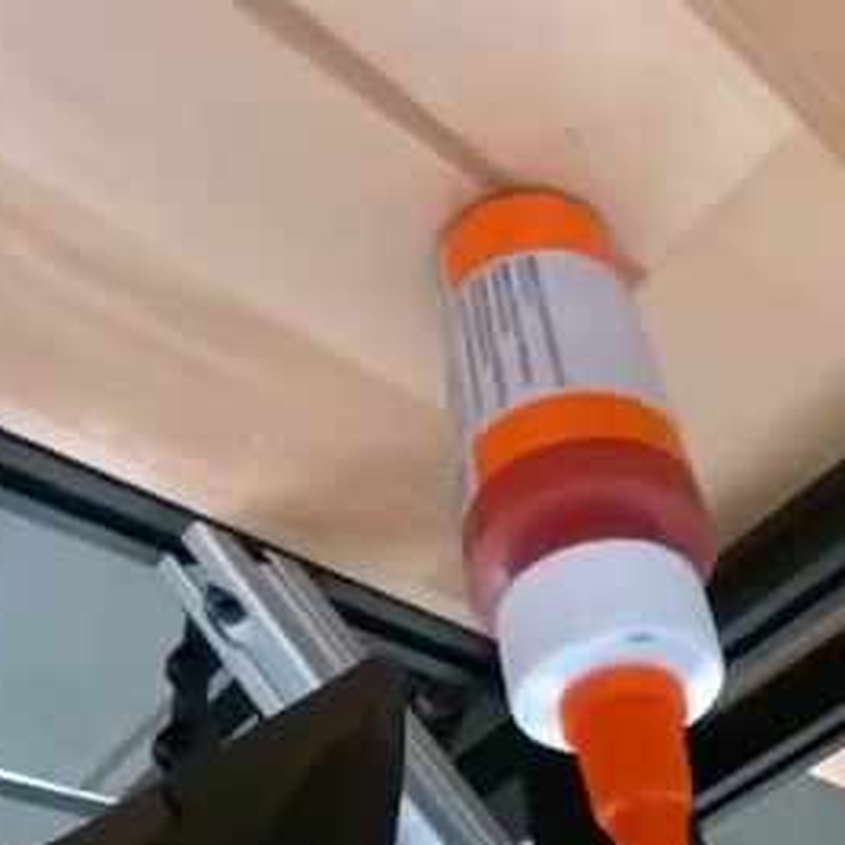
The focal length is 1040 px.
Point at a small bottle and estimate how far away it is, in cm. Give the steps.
Pixel: (588, 537)
Endpoints: (467, 558), (711, 535)
Size in pixels = sqrt((711 - 467)^2 + (558 - 535)^2) = 245 px
True size ≈ 3.3 cm
Distance = focal length * true size / size in pixels = 1040 * 3.3 / 245 = 14.0 cm
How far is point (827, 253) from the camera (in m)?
0.21
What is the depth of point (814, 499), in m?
0.25
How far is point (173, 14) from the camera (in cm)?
15.7
